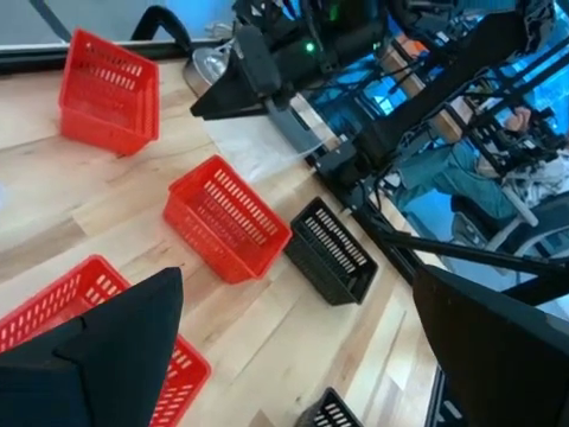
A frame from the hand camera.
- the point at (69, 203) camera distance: 40 cm.
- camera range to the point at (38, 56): 46 cm.
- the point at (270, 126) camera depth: 77 cm.
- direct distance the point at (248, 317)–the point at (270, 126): 42 cm.
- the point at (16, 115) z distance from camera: 42 cm.
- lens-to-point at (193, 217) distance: 45 cm.
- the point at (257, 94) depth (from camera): 35 cm.
